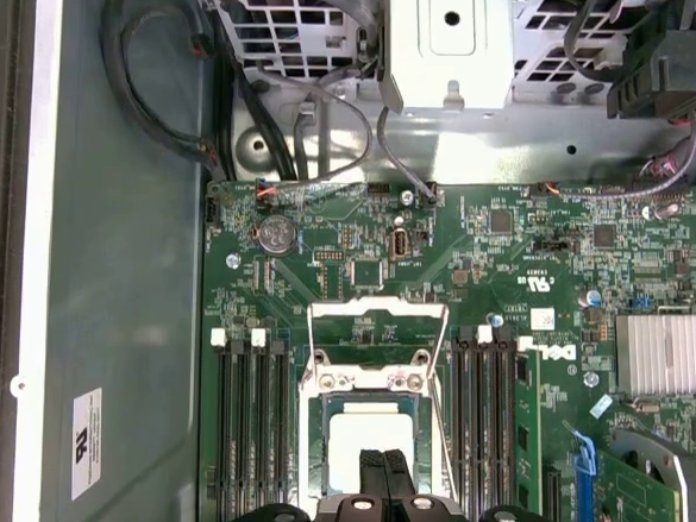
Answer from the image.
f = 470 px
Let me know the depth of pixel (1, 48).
It's 4.3 in away.
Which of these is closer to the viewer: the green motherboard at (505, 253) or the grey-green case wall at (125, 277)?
The grey-green case wall sits closer.
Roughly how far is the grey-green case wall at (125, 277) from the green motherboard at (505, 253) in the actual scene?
approx 7.4 in
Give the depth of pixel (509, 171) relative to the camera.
That's 10.9 in.
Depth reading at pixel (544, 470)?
Somewhere near 9.6 in.
